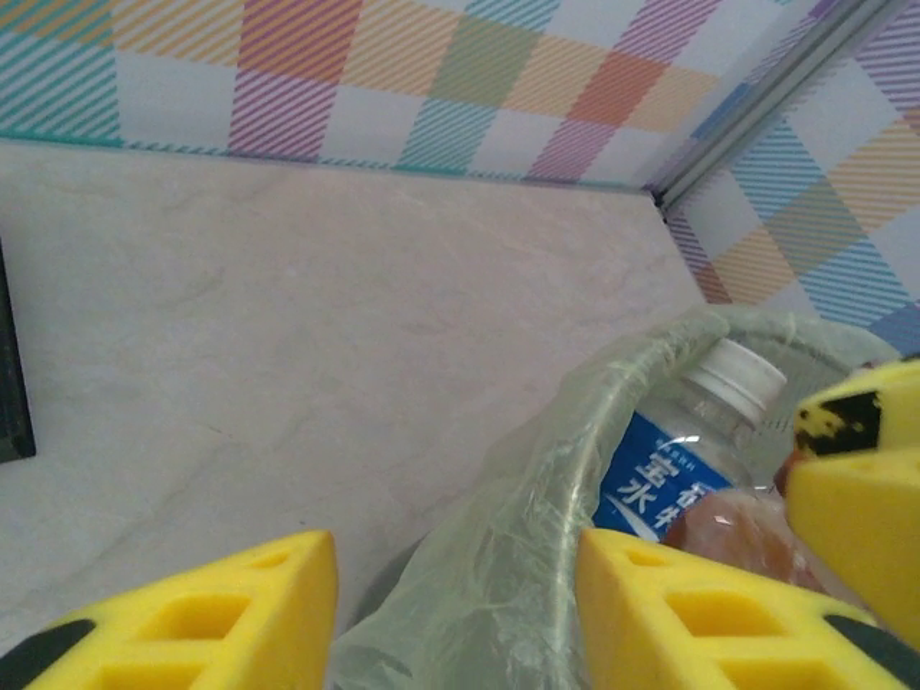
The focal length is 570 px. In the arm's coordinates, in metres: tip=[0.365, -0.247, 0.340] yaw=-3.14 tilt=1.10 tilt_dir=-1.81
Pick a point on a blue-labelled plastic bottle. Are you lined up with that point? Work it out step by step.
Blue-labelled plastic bottle: pixel (661, 477)
Where the gripper would land, going straight down: (227, 676)
Offset right in the picture ≈ 0.104 m
Offset up in the picture ≈ 0.049 m
Picture right, in the arm's axes = (cos(yaw), sin(yaw)) = (cos(-3.14), sin(-3.14)) = (-1.000, -0.002)
Picture up, in the arm's axes = (-sin(yaw), cos(yaw)) = (0.002, -1.000)
Move = offset right · picture right + offset up · picture up = 0.104 · (-1.000, -0.002) + 0.049 · (0.002, -1.000) = (-0.104, -0.049) m
Target = tip + move = (0.365, -0.247) + (-0.104, -0.049) = (0.261, -0.296) m
Length of the move = √((-0.104)² + (-0.049)²) = 0.115 m
Lined up (within 0.02 m)? 0.115 ≥ 0.02, so no
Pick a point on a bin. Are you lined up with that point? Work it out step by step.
Bin: pixel (554, 460)
Where the gripper would land, going straight down: (227, 676)
Offset right in the picture ≈ 0.051 m
Offset up in the picture ≈ 0.042 m
Picture right, in the arm's axes = (cos(yaw), sin(yaw)) = (cos(-3.14), sin(-3.14)) = (-1.000, -0.002)
Picture up, in the arm's axes = (-sin(yaw), cos(yaw)) = (0.002, -1.000)
Move = offset right · picture right + offset up · picture up = 0.051 · (-1.000, -0.002) + 0.042 · (0.002, -1.000) = (-0.051, -0.042) m
Target = tip + move = (0.365, -0.247) + (-0.051, -0.042) = (0.314, -0.289) m
Length of the move = √((-0.051)² + (-0.042)²) = 0.066 m
Lined up (within 0.02 m)? 0.066 ≥ 0.02, so no
